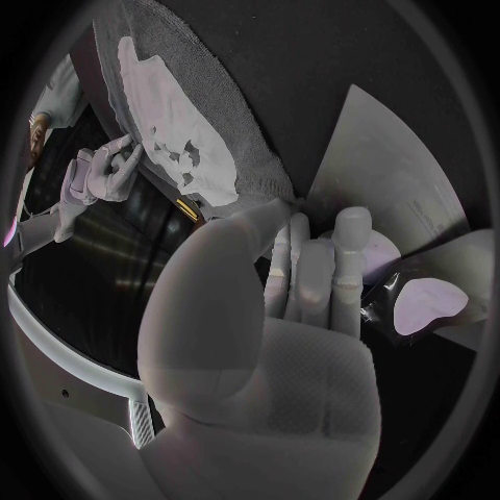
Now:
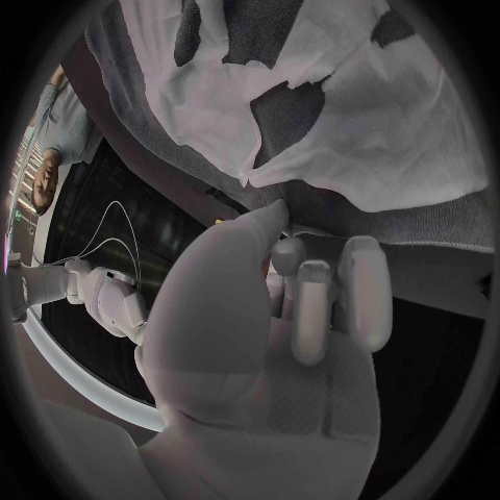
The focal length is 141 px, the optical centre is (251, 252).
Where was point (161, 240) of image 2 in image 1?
[131, 207]
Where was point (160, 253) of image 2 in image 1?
[130, 221]
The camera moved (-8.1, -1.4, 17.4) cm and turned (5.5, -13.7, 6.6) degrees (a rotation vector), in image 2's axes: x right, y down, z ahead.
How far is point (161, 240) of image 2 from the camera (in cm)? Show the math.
In image 1: (131, 207)
Lens distortion: too large to triangulate
Estimated depth: about 88.8 cm
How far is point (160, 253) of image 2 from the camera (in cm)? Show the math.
In image 1: (130, 221)
Lens distortion: too large to triangulate
Estimated depth: about 89.5 cm
